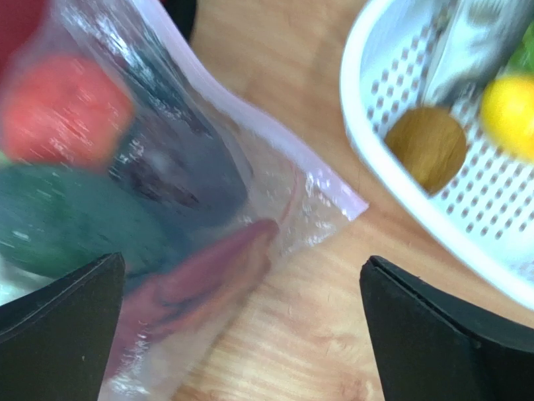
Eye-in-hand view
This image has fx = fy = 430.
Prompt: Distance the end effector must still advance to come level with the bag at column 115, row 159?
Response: 0.095 m in the pointing direction.

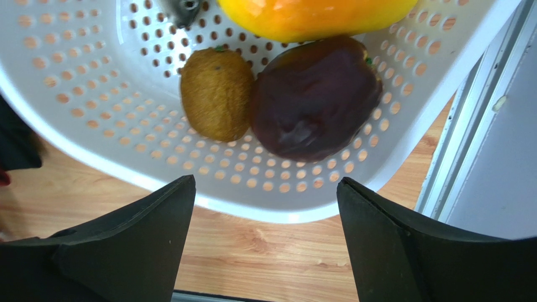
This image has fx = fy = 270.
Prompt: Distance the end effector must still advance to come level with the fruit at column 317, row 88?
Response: 0.039 m in the pointing direction.

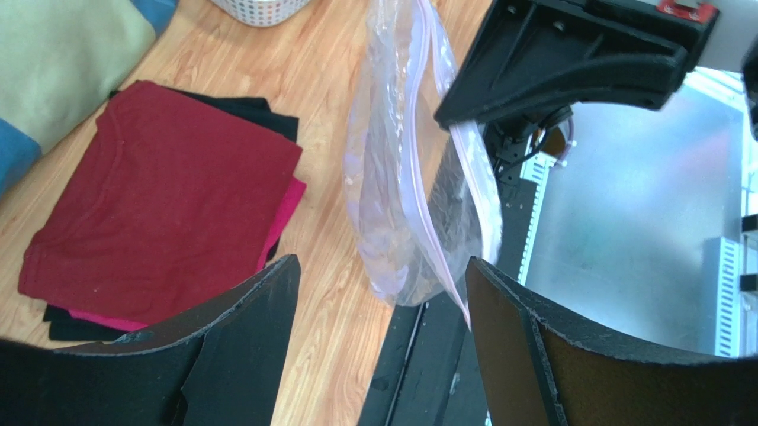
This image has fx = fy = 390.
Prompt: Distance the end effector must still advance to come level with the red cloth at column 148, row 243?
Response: 0.158 m in the pointing direction.

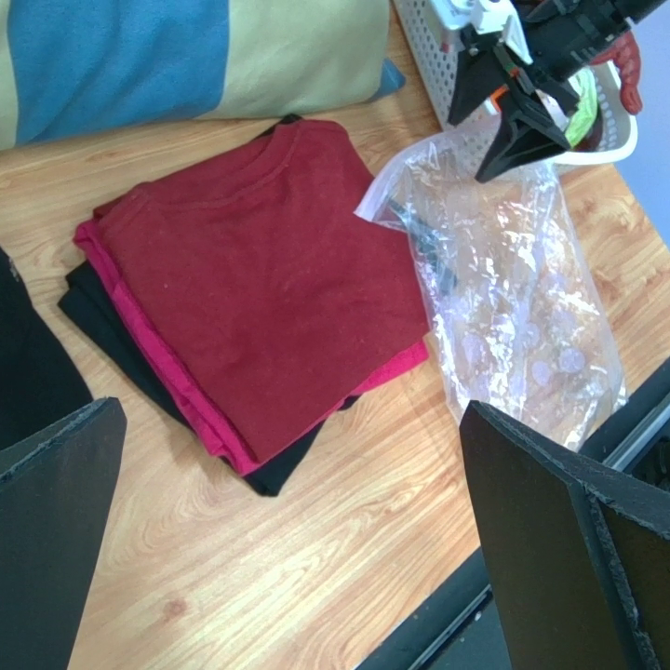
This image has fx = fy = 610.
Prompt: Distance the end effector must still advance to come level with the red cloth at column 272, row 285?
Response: 0.255 m in the pointing direction.

